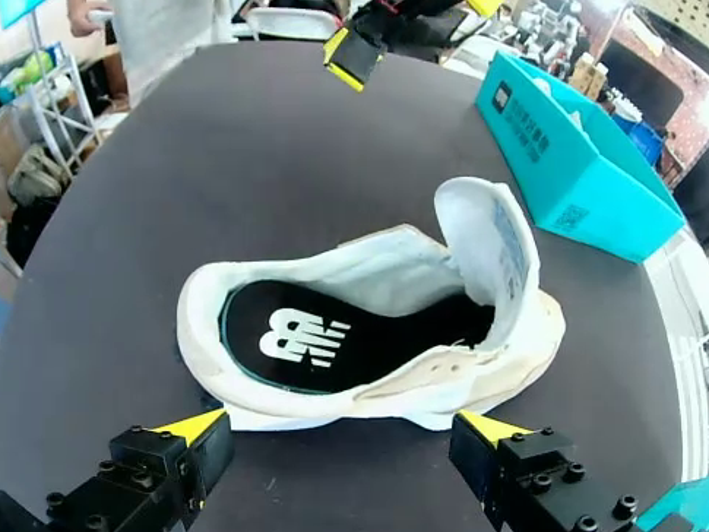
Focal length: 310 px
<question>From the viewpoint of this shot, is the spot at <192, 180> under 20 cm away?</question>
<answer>no</answer>
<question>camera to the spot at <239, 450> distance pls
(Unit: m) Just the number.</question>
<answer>0.176</answer>
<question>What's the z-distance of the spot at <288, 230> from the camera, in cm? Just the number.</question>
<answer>28.7</answer>
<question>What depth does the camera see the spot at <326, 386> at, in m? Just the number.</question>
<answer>0.150</answer>
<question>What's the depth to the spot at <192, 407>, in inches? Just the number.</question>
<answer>7.3</answer>
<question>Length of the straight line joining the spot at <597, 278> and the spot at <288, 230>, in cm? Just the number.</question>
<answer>41.3</answer>
